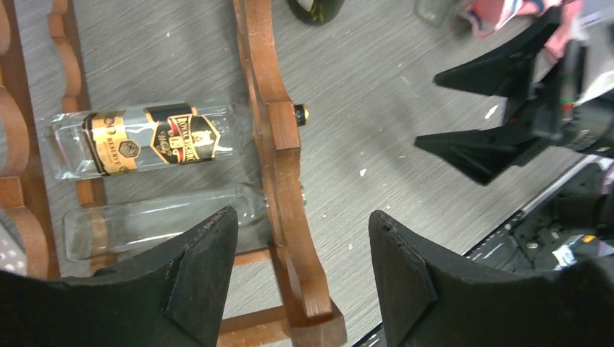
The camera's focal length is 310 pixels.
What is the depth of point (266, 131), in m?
0.18
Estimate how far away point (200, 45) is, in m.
0.42
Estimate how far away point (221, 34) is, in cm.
42.1
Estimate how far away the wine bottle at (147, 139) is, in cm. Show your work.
True span ≈ 6.8 cm
Opposite edges: (144, 105), (151, 169)
Span in the image = √((151 - 144)² + (169 - 105)²) = 64 px
Depth = focal length · true span / span in the image = 310 · 6.8 / 64 = 32.9 cm
